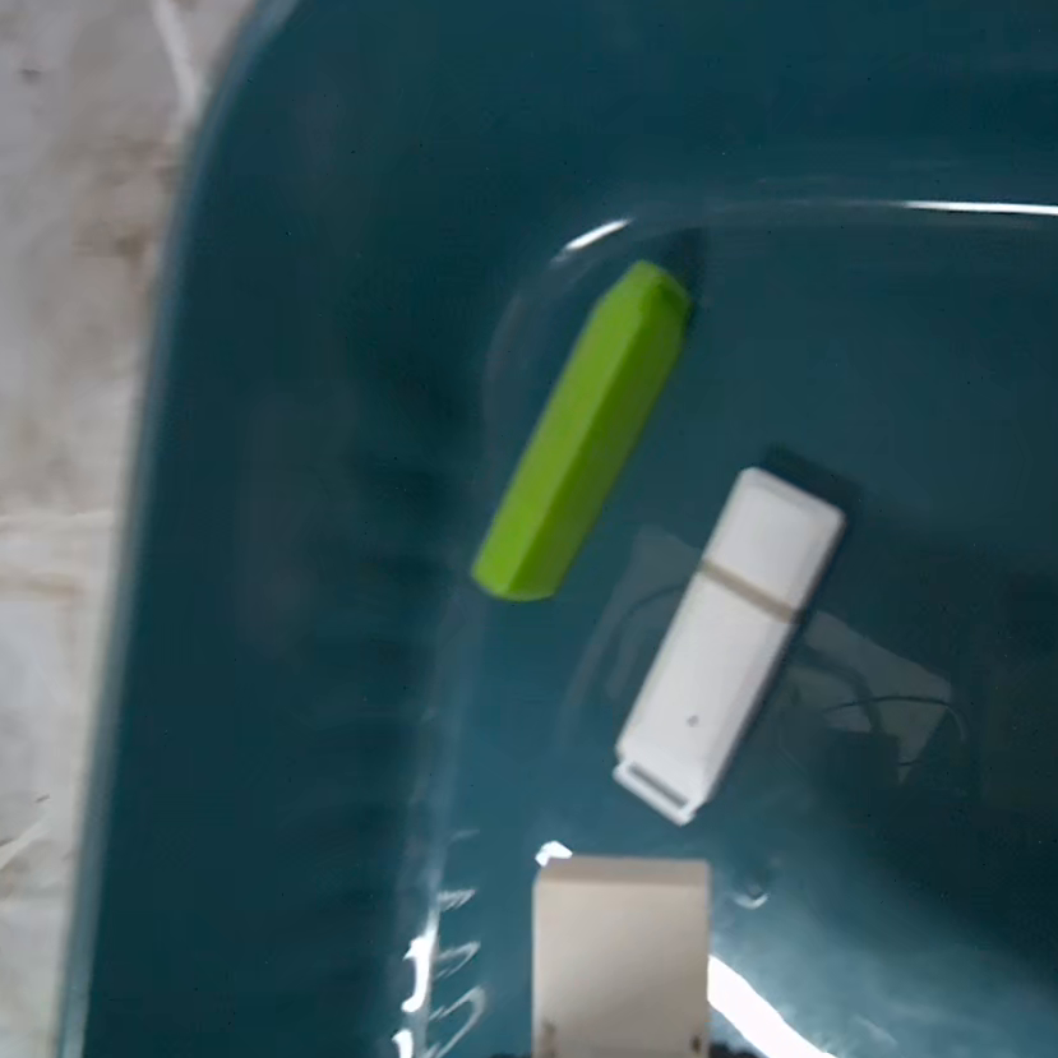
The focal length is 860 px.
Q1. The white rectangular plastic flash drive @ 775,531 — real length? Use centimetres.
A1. 5.5 cm

